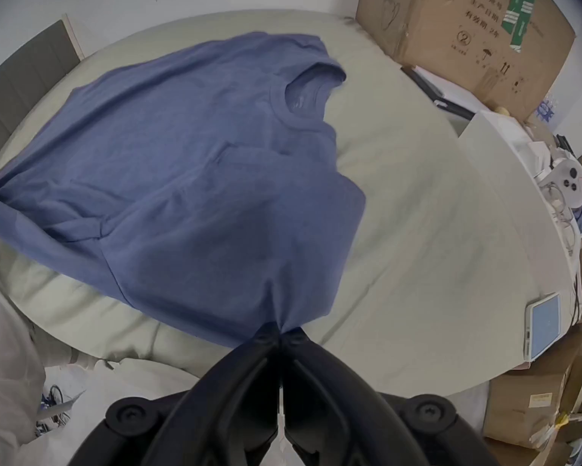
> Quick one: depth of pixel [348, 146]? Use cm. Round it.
Approximately 21 cm
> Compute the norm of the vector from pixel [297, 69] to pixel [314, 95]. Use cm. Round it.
Approximately 7 cm
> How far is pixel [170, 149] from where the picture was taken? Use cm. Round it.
Approximately 19 cm
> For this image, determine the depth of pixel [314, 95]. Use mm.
Approximately 242 mm
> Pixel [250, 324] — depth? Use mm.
Approximately 121 mm
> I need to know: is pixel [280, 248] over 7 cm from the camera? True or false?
True
